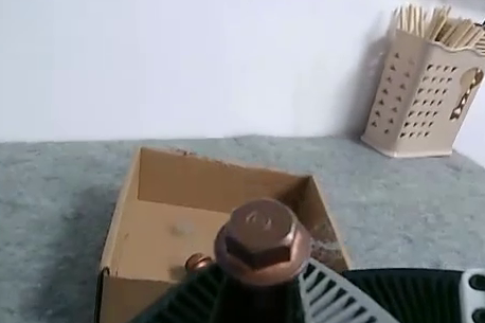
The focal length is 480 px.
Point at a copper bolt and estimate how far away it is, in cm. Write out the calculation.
Position in the image: (264, 246)
Endpoints: (239, 281), (289, 209)
Size in pixels = √((289 − 239)² + (281 − 209)²) = 88 px
Real size ≈ 1.9 cm
Distance = focal length × real size / size in pixels = 480 × 1.9 / 88 = 10.4 cm
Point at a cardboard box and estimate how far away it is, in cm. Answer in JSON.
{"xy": [179, 196], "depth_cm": 40.1}
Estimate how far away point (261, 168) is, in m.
0.402
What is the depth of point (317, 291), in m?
0.103
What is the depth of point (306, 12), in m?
0.552
